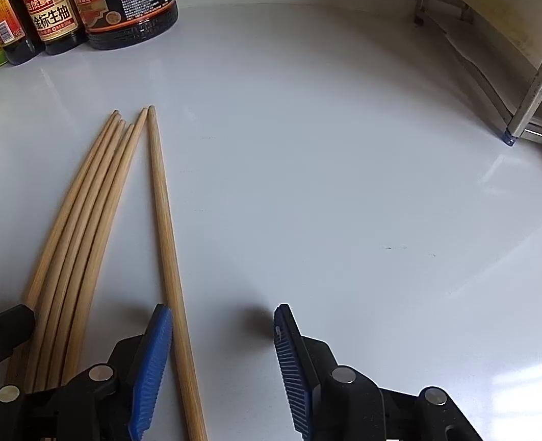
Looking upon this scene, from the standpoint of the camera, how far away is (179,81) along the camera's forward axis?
21.2cm

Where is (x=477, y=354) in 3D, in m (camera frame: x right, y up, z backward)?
(0.105, -0.062, -0.120)

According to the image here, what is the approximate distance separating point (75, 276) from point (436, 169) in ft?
0.694

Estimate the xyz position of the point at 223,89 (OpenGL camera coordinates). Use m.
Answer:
(-0.031, 0.093, -0.206)

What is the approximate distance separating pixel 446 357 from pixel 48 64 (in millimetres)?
422

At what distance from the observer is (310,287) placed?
0.445 feet

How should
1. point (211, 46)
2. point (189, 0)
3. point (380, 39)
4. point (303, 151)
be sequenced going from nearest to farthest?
1. point (303, 151)
2. point (211, 46)
3. point (380, 39)
4. point (189, 0)

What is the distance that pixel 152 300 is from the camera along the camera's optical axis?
0.421 feet

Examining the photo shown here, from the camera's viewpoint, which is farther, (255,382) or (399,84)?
(399,84)

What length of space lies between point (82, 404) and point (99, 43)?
1.043 feet

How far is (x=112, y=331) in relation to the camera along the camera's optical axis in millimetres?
119

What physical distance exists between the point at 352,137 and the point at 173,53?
0.171m

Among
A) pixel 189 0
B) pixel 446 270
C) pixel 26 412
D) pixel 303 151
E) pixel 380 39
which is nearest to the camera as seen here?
pixel 26 412

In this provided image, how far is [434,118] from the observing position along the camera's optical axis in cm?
20.2

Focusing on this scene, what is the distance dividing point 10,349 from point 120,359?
0.218ft

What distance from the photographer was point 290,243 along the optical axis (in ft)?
0.479

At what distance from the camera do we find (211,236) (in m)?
0.146

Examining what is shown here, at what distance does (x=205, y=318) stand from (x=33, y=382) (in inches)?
3.53

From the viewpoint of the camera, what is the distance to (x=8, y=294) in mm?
123

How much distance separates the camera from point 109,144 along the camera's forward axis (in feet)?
0.564

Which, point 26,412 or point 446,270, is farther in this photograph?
point 446,270

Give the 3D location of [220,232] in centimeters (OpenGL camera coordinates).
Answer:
(-2.4, -0.6, -14.7)

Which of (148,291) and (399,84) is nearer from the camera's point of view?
(148,291)
